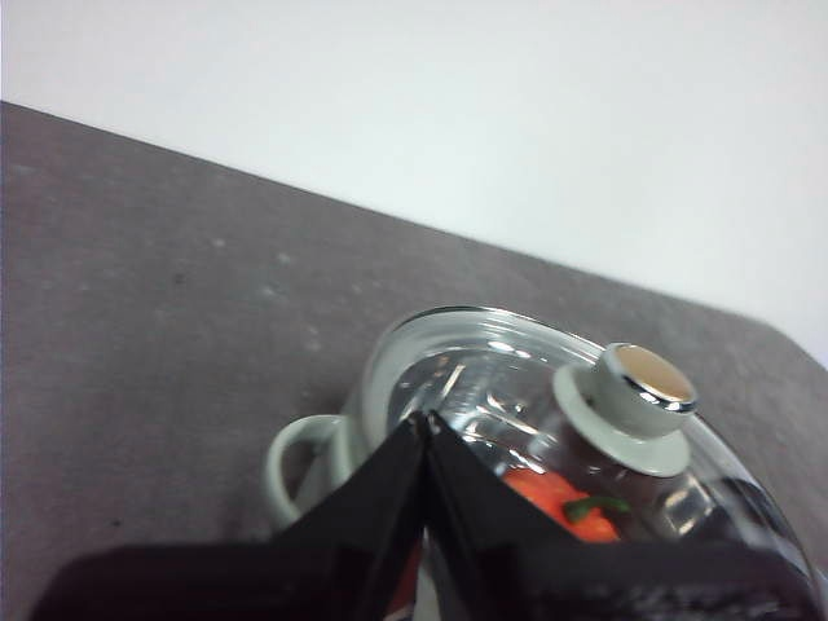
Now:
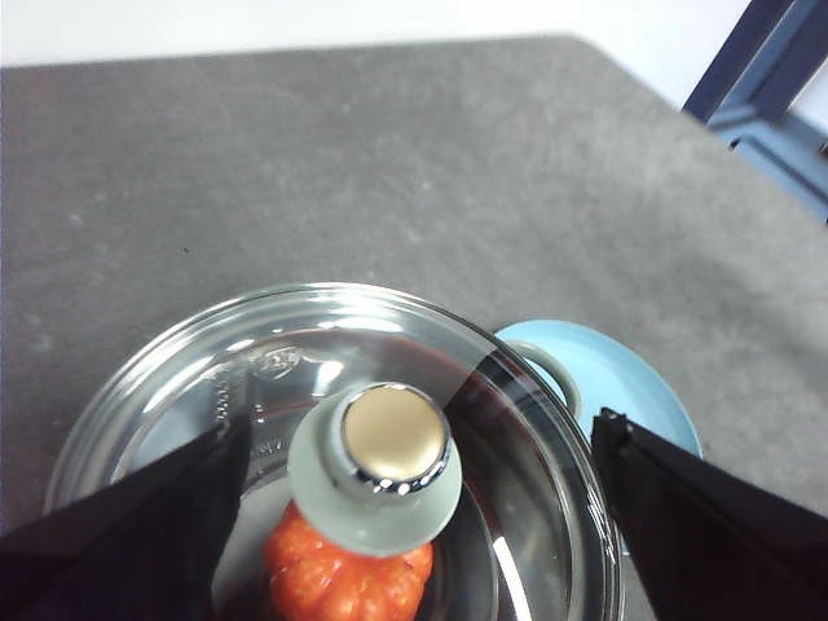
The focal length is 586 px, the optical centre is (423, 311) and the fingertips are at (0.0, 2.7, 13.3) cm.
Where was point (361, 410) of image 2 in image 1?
[628, 353]
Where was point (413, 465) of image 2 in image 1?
[670, 394]
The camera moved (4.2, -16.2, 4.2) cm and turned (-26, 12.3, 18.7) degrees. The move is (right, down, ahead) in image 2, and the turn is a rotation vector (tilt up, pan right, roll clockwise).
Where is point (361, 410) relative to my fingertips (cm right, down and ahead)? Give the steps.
In image 1: (628, 353)
Lens distortion: small
With the camera's turn undone = (628, 353) rotated by (26, -12.3, -18.7) degrees = (465, 31)
Disparity in y = 31 - 410 = -379 px
Pixels from centre = 31 - 311 = -280 px
Depth = (focal length * move down - pixels from centre * move ahead) / disparity = (586 * (-16.2) - (-280) * 4.2) / (-379) = (-9493.2 - (-1176)) / (-379) = -8317.2 / (-379) = 21.9 cm
Right of the camera = (x - centre x) * depth / focal length = (361 - 423) * 21.9 / 586 = -2.3 cm
Down from the camera = (y - centre y) * depth / focal length = (410 - 311) * 21.9 / 586 = 3.7 cm
Offset = (right, down, depth) - fingertips = (-2.3, 3.7, 21.9) - (0.0, 2.7, 13.3) = (-2.3, 1.0, 8.6) cm
Would closing now pinch that exact spot? no
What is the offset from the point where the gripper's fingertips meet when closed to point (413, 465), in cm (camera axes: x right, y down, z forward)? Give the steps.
In image 1: (670, 394)
Lens distortion: small
With the camera's turn undone = (670, 394) rotated by (26, -12.3, -18.7) degrees = (513, 63)
Disparity in y = 63 - 465 = -402 px
Pixels from centre = 63 - 311 = -248 px
Depth = (focal length * move down - pixels from centre * move ahead) / disparity = (586 * (-16.2) - (-248) * 4.2) / (-402) = (-9493.2 - (-1041.6)) / (-402) = -8451.6 / (-402) = 21.0 cm
Right of the camera = (x - centre x) * depth / focal length = (413 - 423) * 21.0 / 586 = -0.4 cm
Down from the camera = (y - centre y) * depth / focal length = (465 - 311) * 21.0 / 586 = 5.5 cm
Offset = (right, down, depth) - fingertips = (-0.4, 5.5, 21.0) - (0.0, 2.7, 13.3) = (-0.4, 2.8, 7.7) cm
Would closing now pinch that exact spot? no
